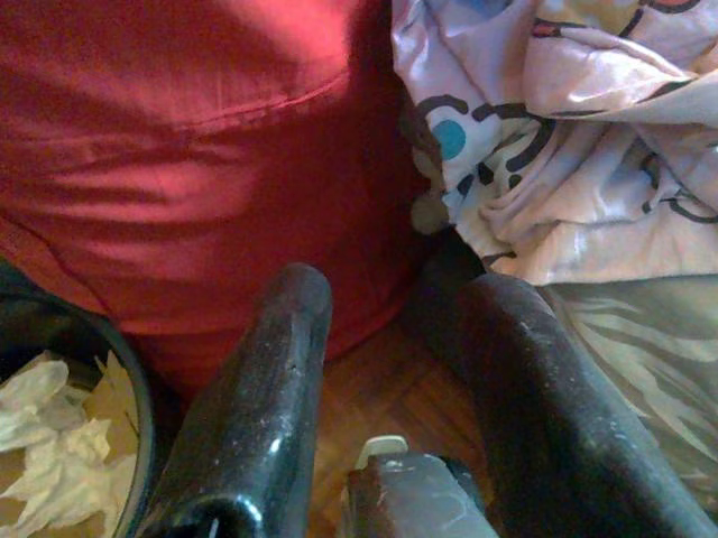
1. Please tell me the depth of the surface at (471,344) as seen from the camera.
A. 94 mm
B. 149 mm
A
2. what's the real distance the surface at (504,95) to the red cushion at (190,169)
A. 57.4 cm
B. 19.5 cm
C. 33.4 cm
B
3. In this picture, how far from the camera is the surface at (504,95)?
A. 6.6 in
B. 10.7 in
B
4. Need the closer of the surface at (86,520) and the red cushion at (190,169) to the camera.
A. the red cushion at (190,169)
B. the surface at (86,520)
A
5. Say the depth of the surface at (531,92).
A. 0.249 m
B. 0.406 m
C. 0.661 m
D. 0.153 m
A
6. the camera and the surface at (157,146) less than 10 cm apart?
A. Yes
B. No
B
